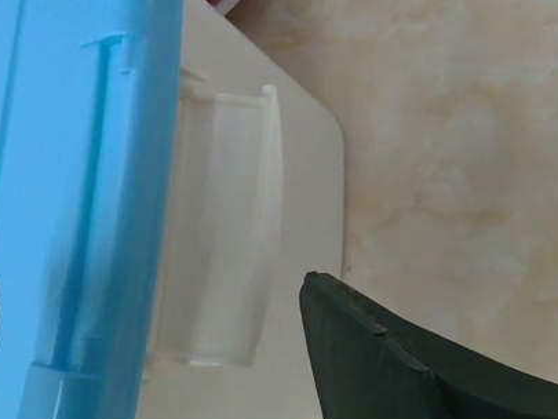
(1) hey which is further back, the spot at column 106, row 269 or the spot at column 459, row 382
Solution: That's the spot at column 106, row 269.
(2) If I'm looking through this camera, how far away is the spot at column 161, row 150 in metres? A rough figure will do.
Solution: The depth is 0.16 metres.
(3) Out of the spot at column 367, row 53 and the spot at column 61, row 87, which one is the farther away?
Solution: I'd go with the spot at column 367, row 53.
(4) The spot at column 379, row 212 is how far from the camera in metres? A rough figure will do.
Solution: Somewhere near 0.31 metres.
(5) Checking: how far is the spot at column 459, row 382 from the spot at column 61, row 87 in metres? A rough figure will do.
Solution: Close to 0.13 metres.
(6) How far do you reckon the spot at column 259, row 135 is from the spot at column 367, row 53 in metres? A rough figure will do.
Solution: They're about 0.16 metres apart.
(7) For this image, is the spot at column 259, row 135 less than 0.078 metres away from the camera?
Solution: no
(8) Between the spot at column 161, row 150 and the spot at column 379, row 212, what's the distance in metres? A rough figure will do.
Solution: About 0.17 metres, straight-line.
